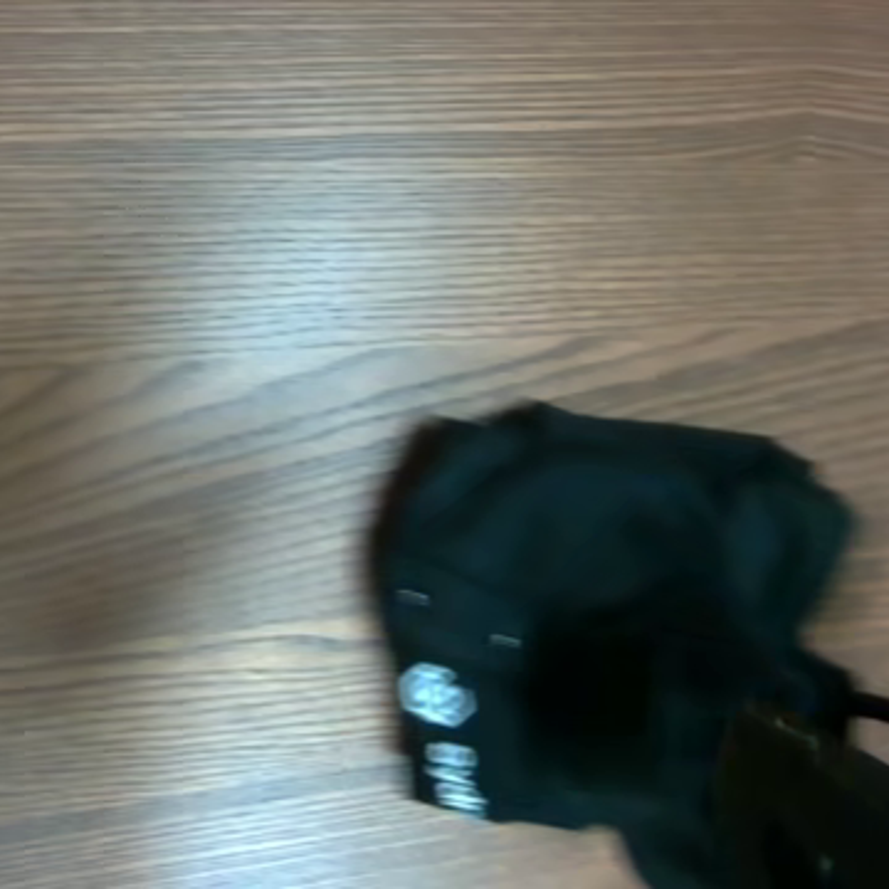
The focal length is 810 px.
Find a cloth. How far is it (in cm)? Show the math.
Pixel: (606, 551)
Opposite edges: (385, 615), (834, 679)
Span in pixels = sqrt((834 - 385)^2 + (679 - 615)^2) = 454 px
True span: about 21.5 cm
Distance from the camera = focal length * true span / span in pixels = 810 * 21.5 / 454 = 38.4 cm
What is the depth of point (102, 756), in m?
0.348
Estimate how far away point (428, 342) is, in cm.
36.2
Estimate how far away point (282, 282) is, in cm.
34.6
